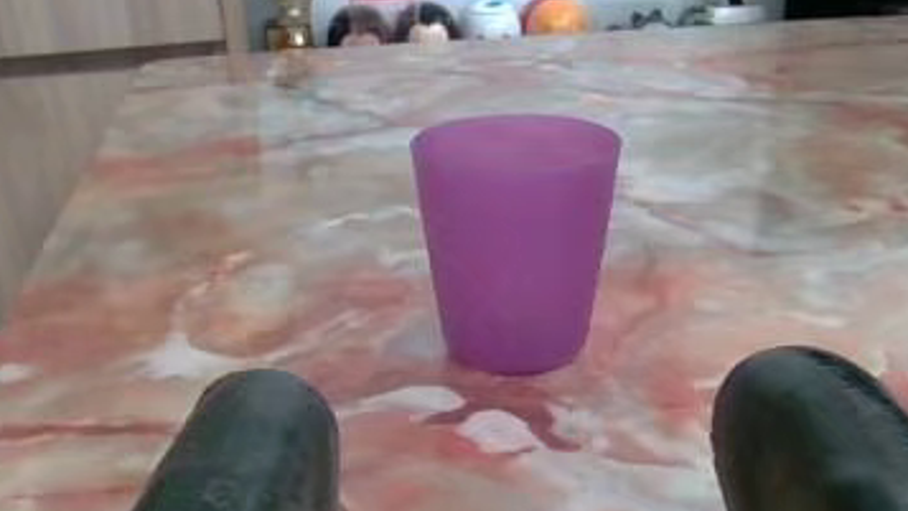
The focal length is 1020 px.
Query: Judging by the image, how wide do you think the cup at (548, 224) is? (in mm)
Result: About 63 mm
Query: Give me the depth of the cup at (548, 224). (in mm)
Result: About 348 mm
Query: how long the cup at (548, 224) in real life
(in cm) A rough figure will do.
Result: About 10 cm
